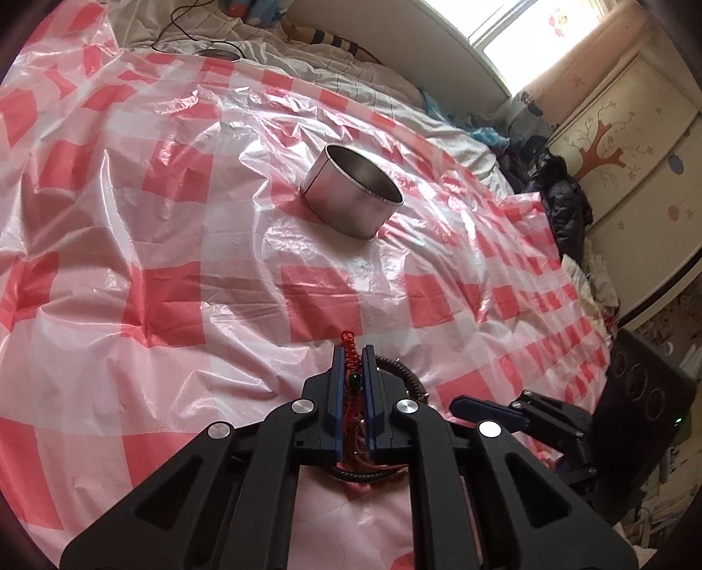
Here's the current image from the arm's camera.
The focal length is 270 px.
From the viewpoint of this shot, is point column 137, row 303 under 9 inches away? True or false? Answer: True.
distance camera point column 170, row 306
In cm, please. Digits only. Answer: 13.5
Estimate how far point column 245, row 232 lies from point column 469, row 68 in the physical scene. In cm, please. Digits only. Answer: 134.2
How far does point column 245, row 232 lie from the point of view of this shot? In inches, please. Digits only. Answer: 7.1
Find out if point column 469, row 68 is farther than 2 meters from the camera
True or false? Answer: False.
